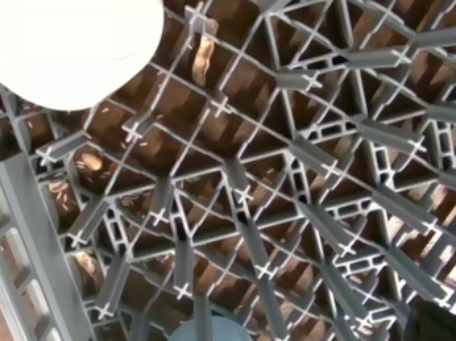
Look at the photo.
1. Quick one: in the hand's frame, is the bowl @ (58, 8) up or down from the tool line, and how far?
Up by 54 mm.
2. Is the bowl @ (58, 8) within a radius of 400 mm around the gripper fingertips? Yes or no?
Yes.
